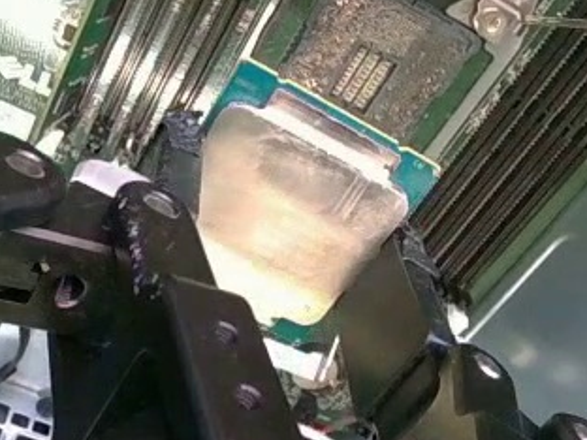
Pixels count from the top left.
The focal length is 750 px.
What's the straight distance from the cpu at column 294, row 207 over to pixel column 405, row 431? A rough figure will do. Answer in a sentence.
My estimate is 5 cm.
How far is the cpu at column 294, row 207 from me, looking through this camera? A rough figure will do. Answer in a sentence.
It's about 15 cm away.
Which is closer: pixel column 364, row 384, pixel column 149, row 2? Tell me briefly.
Looks like pixel column 364, row 384.
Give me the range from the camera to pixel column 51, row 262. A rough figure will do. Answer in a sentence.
The depth is 10 cm.
